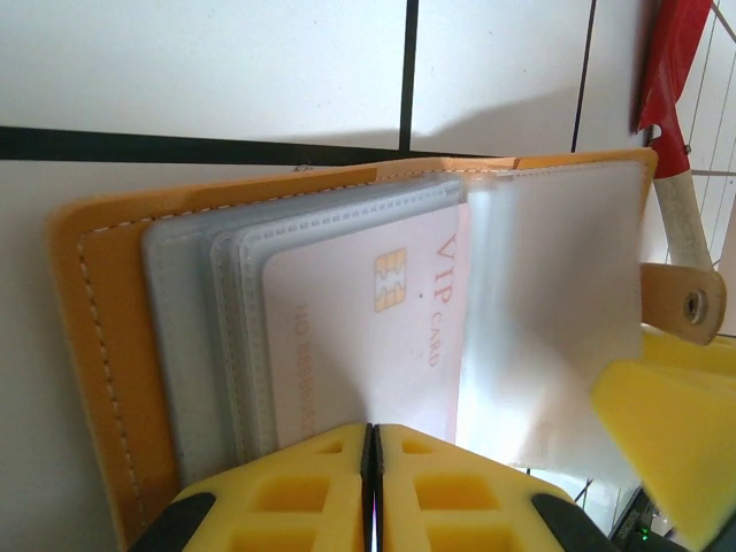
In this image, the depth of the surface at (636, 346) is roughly 0.14 m.
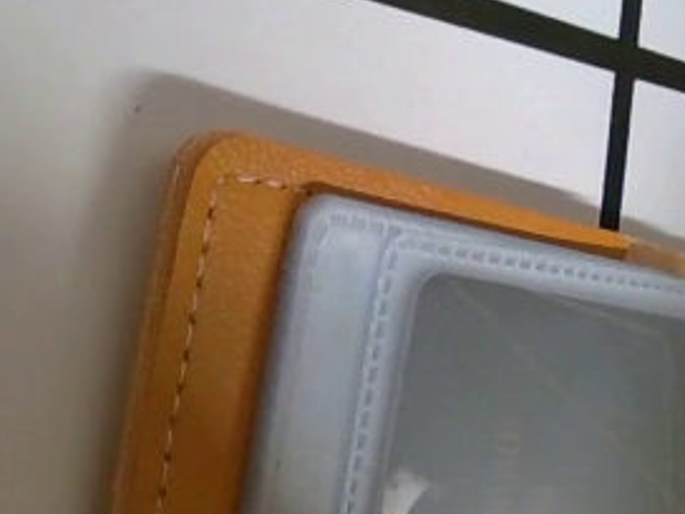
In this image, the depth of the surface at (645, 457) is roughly 0.11 m.
